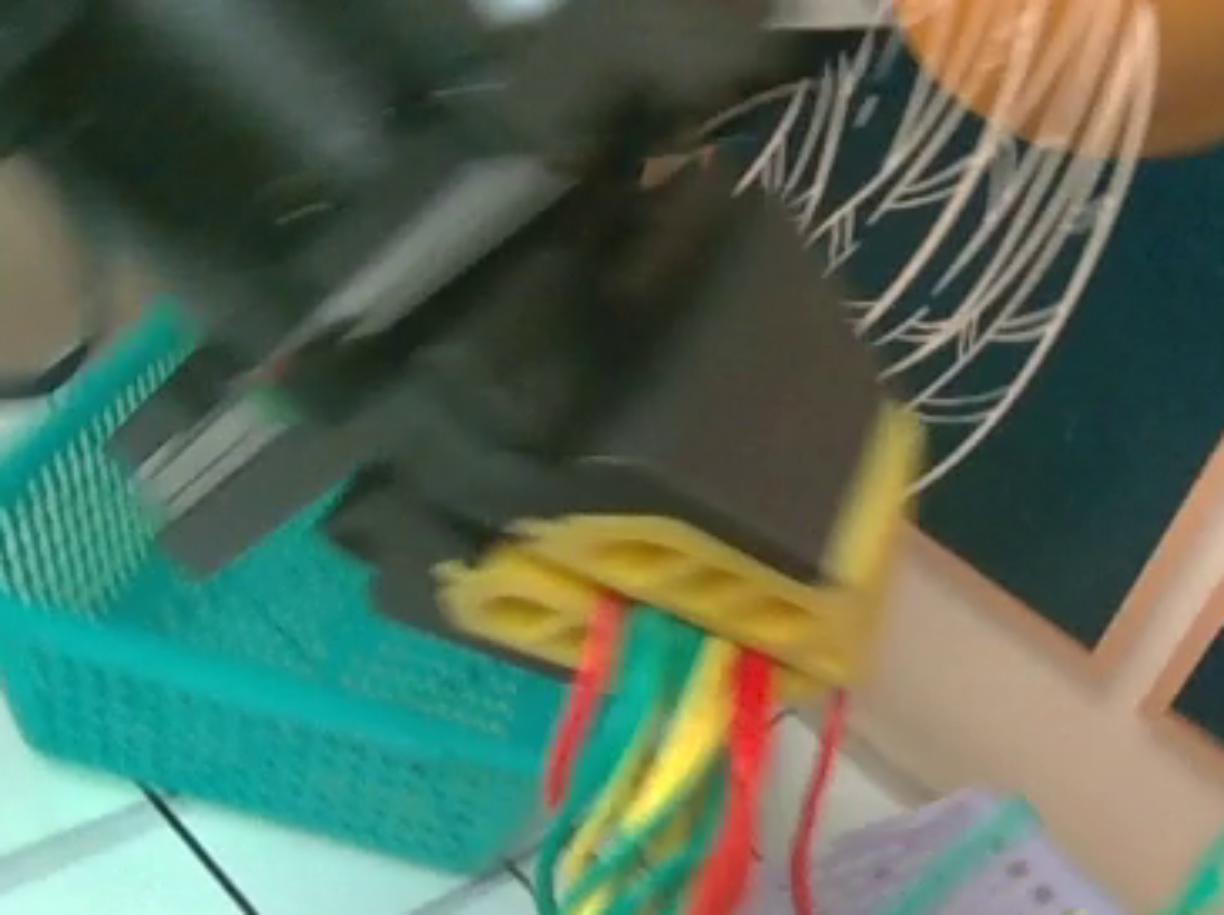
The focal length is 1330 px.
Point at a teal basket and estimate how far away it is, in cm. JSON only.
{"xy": [256, 685], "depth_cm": 44.7}
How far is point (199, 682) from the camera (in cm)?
44.2
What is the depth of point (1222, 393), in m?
0.571
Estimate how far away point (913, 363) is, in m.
0.660
